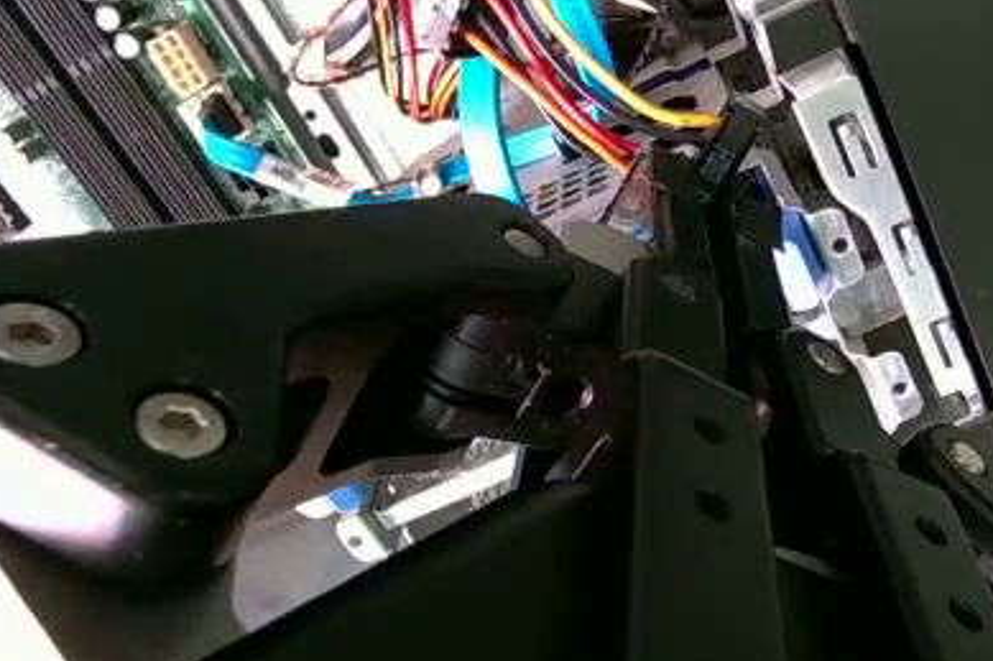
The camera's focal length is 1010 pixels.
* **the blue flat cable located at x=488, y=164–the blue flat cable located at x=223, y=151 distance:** 143 millimetres
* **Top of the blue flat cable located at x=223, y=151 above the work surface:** 58 millimetres
